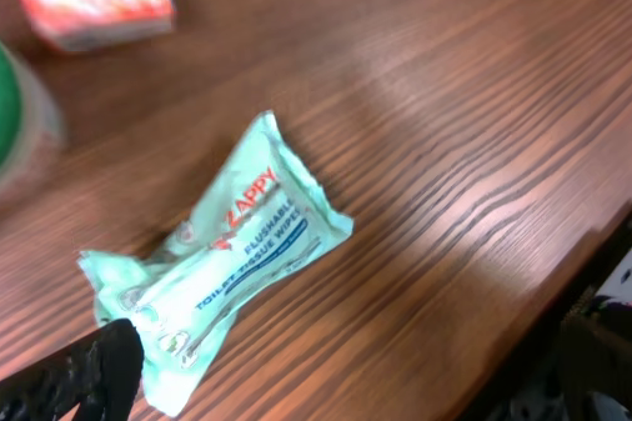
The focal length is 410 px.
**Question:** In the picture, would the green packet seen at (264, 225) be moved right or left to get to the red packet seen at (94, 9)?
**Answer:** Left

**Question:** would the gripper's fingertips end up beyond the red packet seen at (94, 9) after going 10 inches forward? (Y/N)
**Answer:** Y

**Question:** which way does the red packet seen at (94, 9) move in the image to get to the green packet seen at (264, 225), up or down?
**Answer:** Down

